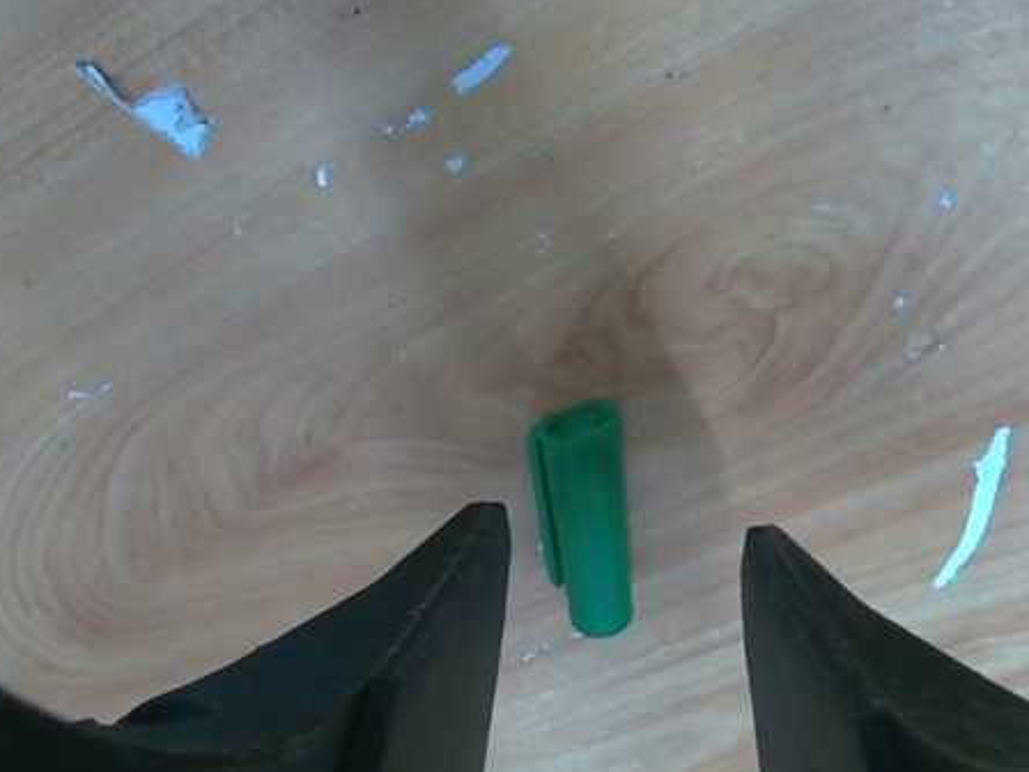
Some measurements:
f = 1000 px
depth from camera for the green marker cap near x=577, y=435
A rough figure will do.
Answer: approx. 15 cm
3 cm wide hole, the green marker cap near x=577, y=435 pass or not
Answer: yes
